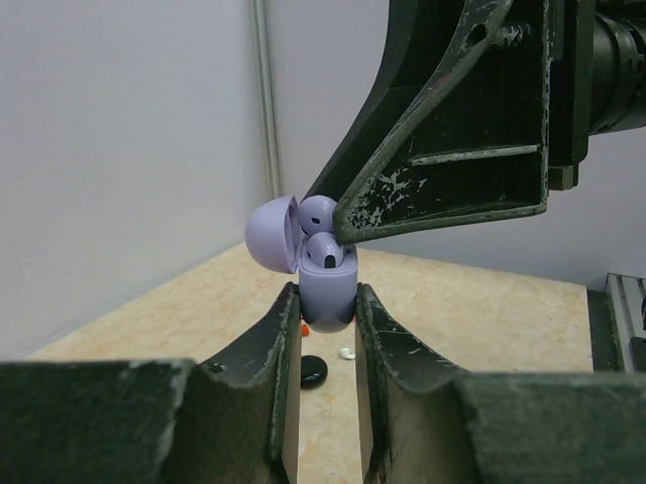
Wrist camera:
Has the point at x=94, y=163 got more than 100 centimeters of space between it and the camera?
No.
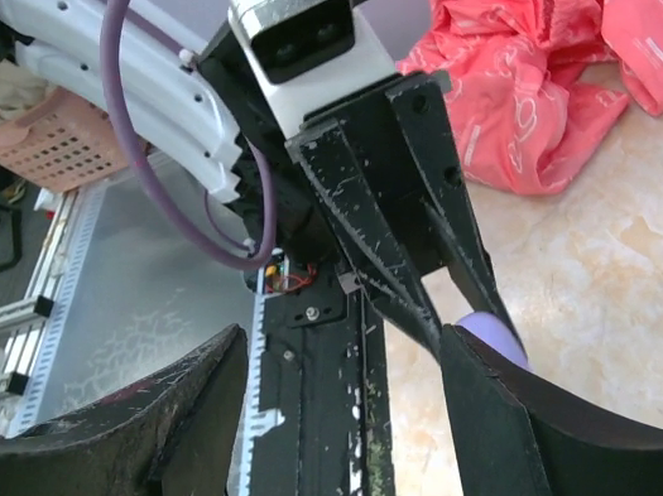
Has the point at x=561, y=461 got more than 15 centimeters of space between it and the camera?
No.
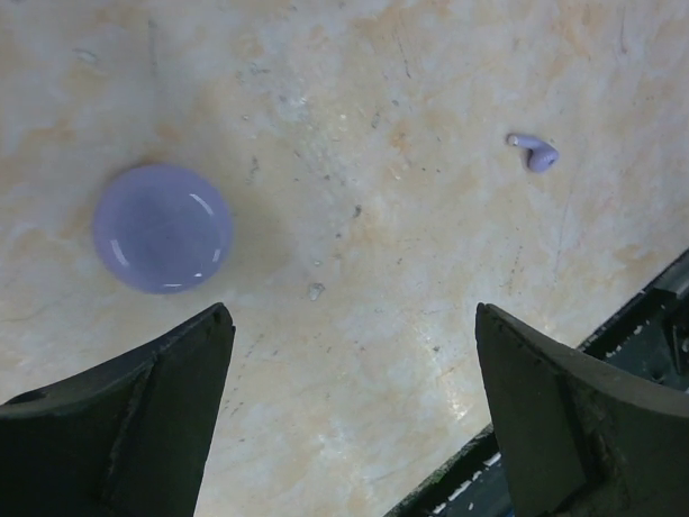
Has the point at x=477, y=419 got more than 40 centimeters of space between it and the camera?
No.
